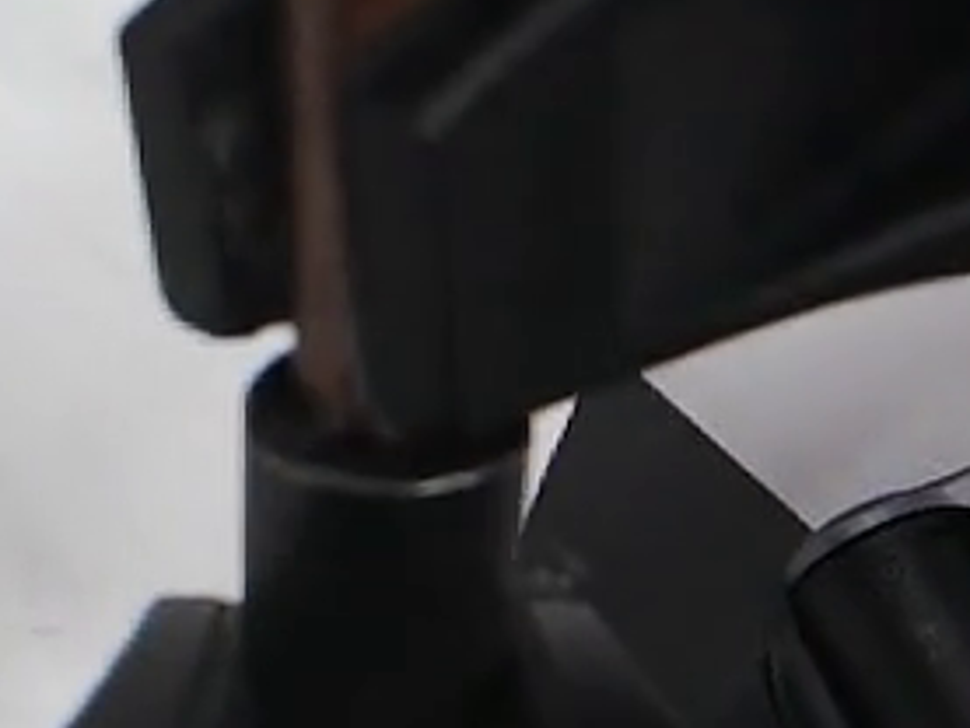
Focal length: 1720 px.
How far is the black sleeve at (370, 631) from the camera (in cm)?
11.0
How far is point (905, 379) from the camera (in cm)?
75.1
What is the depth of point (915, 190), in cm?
11.0
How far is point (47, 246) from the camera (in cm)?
57.5
